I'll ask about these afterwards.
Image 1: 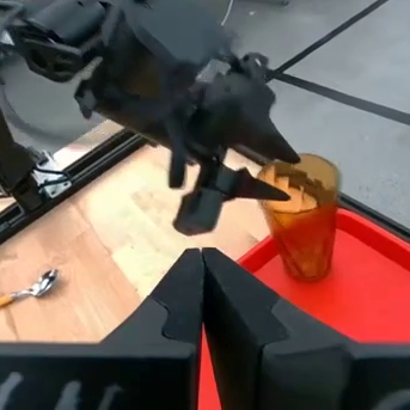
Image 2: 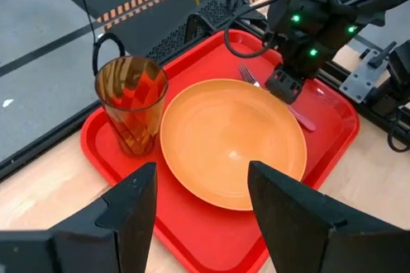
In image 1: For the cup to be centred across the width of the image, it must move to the left.
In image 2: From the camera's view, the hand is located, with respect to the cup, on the right.
